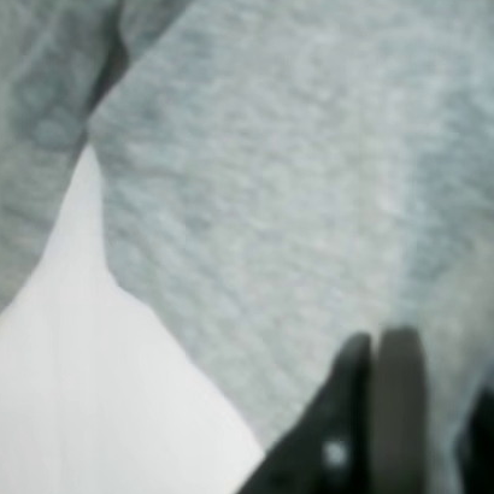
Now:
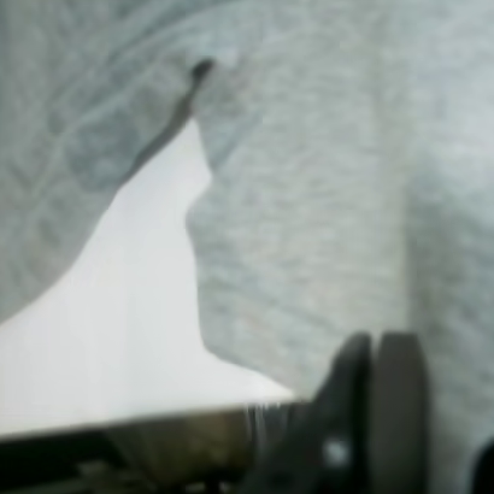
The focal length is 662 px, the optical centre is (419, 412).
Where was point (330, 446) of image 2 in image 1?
on the gripper
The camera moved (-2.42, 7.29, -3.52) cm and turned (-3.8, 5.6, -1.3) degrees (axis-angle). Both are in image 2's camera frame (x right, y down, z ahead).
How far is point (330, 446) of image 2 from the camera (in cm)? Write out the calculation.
In image 1: it moves with the camera, so can't triangulate
Depth: about 8.8 cm
